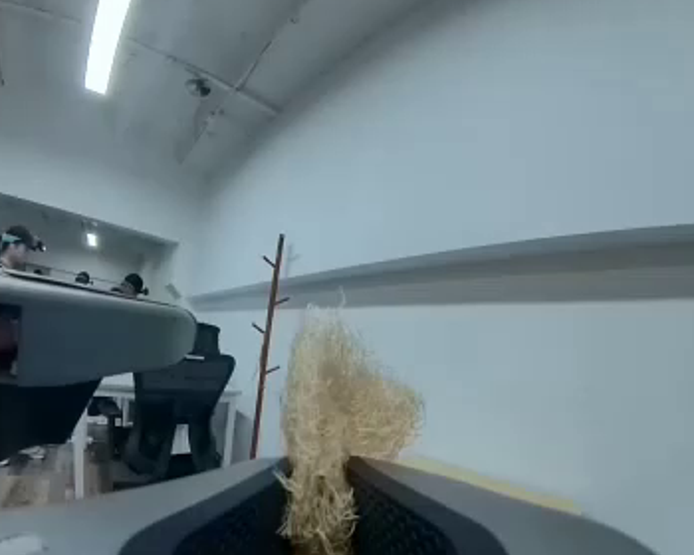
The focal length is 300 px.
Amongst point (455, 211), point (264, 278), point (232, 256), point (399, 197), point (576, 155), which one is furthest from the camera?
point (232, 256)

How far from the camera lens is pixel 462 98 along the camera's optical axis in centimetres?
109.6

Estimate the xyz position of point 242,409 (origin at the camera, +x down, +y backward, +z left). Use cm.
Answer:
(93.5, -192.2, 73.8)

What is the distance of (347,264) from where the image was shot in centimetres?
133.2

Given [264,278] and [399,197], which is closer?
[399,197]

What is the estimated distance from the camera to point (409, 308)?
122.0 centimetres

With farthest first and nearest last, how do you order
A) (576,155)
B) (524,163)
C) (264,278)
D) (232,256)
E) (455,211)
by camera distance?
(232,256) > (264,278) > (455,211) > (524,163) > (576,155)

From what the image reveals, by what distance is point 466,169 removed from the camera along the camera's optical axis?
3.345ft

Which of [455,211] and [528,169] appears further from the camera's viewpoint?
[455,211]

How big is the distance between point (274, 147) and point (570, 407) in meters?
2.385

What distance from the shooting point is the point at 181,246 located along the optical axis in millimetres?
3215

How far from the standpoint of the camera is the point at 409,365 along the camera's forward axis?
3.763ft

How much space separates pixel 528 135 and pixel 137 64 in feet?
9.258

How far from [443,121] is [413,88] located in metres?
0.321

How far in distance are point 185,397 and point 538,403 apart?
4.735ft

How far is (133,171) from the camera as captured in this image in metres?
2.823

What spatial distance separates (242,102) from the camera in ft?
7.319

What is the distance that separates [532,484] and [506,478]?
83 mm

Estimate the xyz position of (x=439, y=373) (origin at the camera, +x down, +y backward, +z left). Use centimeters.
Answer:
(34.8, -105.0, -34.4)

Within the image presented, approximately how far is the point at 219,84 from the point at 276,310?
1.802 meters

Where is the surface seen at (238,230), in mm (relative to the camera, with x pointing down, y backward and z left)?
(-386, -2311, 860)

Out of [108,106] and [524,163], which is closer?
[524,163]

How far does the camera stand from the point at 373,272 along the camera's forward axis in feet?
4.392
